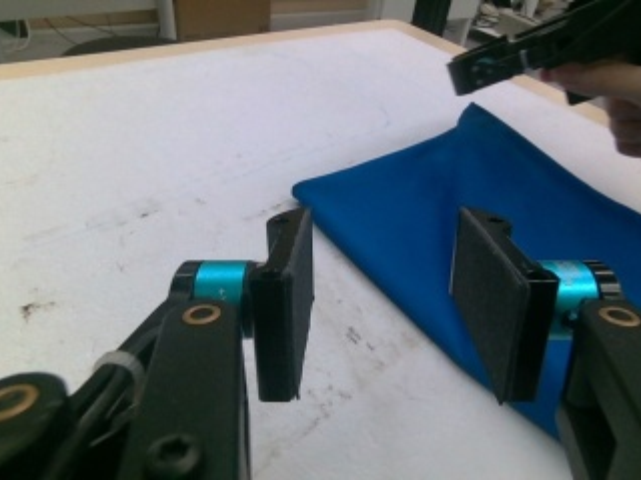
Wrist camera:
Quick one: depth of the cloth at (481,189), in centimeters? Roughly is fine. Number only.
30

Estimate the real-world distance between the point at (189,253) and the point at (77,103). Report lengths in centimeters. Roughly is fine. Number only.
19

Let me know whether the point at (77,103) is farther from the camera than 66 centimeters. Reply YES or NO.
NO

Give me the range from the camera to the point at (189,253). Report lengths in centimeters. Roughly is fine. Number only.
24

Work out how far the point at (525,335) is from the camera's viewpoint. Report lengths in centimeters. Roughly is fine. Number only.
8

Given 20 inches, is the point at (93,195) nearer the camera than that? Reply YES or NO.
YES

